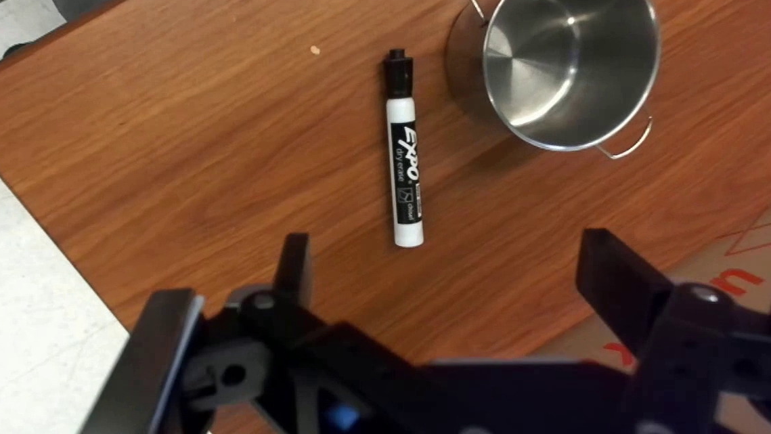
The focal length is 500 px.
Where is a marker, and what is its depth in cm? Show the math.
Position in the image: (405, 156)
Opposite edges: (396, 49), (409, 247)
Span in the image = √((409 - 396)² + (247 - 49)²) = 198 px
Physical span ≈ 11.9 cm
Depth = focal length · physical span / span in the image = 500 · 11.9 / 198 = 30.1 cm
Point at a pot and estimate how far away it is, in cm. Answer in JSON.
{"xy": [556, 82], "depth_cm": 31.0}
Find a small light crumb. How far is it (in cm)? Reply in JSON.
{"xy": [315, 50], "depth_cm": 28.9}
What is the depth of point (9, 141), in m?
0.271
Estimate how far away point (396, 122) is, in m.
0.291
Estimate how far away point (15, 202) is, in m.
0.947
